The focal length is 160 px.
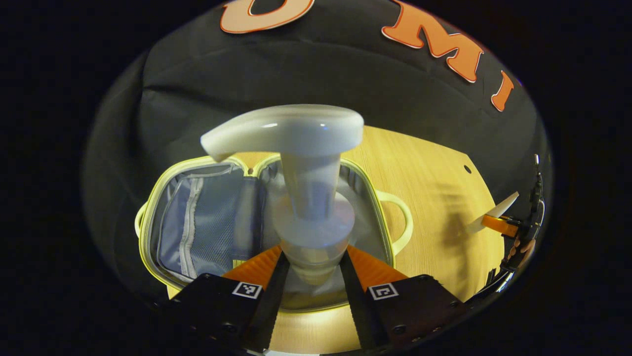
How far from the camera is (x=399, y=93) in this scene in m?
0.375

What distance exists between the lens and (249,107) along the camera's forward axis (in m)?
0.441

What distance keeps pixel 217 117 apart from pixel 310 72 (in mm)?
366

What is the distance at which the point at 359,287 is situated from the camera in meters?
0.074

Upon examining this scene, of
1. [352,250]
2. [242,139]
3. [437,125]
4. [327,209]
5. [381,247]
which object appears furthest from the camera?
[437,125]

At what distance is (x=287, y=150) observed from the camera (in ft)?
0.180

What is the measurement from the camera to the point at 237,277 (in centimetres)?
7.9

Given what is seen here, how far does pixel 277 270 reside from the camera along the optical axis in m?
0.097

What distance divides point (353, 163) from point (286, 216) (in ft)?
0.742

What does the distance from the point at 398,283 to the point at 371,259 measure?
45 millimetres

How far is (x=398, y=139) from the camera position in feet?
1.706

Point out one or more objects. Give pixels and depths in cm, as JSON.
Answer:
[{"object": "pump bottle", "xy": [306, 198], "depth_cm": 7.6}, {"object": "open suitcase", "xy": [197, 232], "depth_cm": 20.0}]

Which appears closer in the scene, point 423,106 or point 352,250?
point 352,250

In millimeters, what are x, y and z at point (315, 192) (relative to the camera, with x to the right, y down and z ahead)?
(0, 6, 72)

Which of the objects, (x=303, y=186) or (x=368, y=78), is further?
(x=368, y=78)

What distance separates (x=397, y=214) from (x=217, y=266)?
363 mm

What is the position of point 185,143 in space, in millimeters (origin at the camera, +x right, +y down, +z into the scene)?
(-532, -170, 469)

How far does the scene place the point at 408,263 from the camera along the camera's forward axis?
0.244 m
